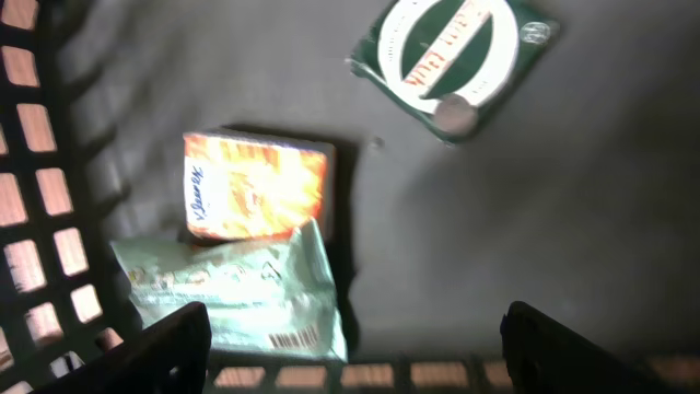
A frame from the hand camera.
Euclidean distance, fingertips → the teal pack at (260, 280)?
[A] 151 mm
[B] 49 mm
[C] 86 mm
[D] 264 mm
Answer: C
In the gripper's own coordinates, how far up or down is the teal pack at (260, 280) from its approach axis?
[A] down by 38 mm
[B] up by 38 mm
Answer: A
